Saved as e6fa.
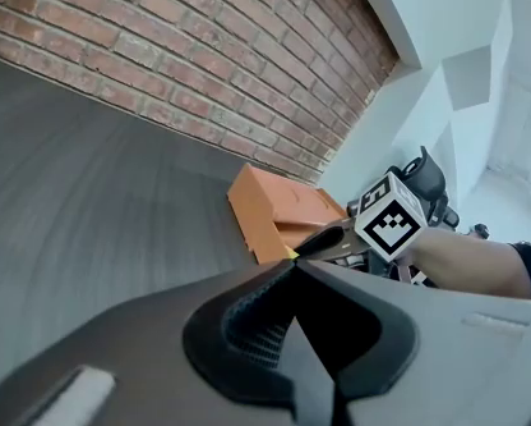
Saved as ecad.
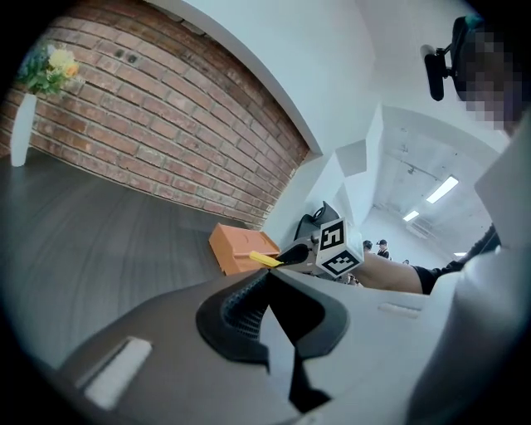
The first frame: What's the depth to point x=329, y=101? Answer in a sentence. The depth at point x=329, y=101 is 577 millimeters.
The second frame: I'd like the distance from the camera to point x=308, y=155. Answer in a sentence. The distance from the camera to point x=308, y=155 comes out to 836 millimeters.
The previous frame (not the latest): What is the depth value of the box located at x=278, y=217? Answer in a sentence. In camera coordinates, the box located at x=278, y=217 has a depth of 284 millimeters.
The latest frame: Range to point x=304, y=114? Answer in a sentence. The distance between the lens and point x=304, y=114 is 514 millimeters.
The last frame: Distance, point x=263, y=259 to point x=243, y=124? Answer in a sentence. distance from point x=263, y=259 to point x=243, y=124 is roughly 571 millimeters
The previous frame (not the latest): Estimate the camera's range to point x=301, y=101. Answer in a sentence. Looking through the camera, point x=301, y=101 is about 544 millimeters away.
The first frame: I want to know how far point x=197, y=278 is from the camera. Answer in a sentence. The z-distance from the camera to point x=197, y=278 is 223 millimeters.
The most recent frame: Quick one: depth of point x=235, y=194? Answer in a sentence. Relative to the camera, point x=235, y=194 sits at a depth of 676 millimeters.
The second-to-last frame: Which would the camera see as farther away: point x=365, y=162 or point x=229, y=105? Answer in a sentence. Between point x=365, y=162 and point x=229, y=105, the greater distance from the camera belongs to point x=365, y=162.
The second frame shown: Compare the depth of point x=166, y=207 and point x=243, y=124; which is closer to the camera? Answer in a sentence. Comparing how far point x=166, y=207 and point x=243, y=124 are from the camera, the nearer is point x=166, y=207.
